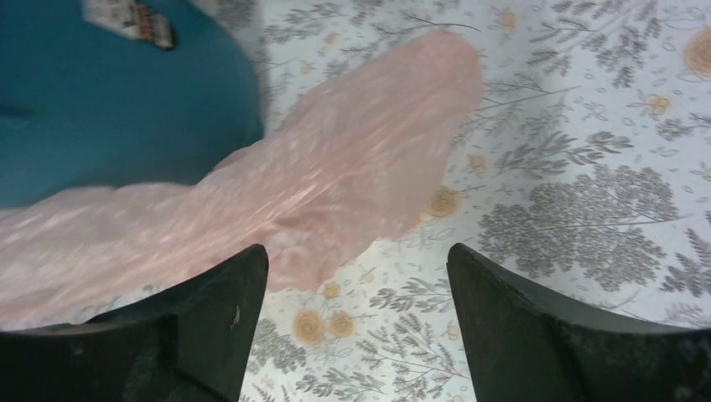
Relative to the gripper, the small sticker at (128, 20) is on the left.
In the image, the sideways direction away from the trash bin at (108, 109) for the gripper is right.
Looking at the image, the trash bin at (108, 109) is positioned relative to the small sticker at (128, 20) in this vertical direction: down.
